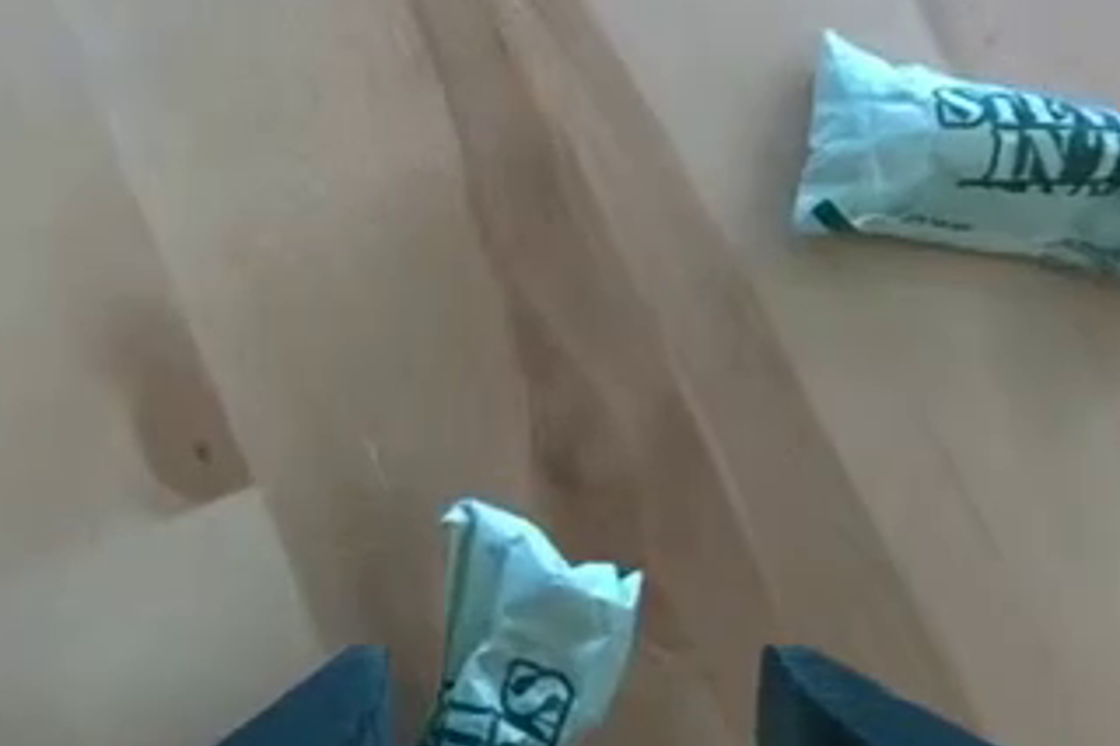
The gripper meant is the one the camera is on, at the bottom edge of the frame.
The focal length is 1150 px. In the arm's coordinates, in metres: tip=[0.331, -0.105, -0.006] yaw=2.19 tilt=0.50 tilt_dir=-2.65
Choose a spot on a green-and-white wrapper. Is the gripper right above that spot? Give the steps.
Green-and-white wrapper: pixel (957, 162)
Going straight down, the gripper lands at: (602, 711)
Error right in the picture ~ 0.037 m
Error up in the picture ~ 0.055 m
Picture right, in the arm's axes = (cos(yaw), sin(yaw)) = (cos(2.19), sin(2.19)) = (-0.580, 0.814)
Picture up, in the arm's axes = (-sin(yaw), cos(yaw)) = (-0.814, -0.580)
Move = error right * picture right + error up * picture up = 0.037 * (-0.580, 0.814) + 0.055 * (-0.814, -0.580) = (-0.066, -0.002) m
New position = tip + move = (0.331, -0.105) + (-0.066, -0.002) = (0.265, -0.107) m
Length of the move = sqrt((-0.066)**2 + (-0.002)**2) = 0.066 m
Lined up (within 0.02 m)? 0.066 >= 0.02, so no
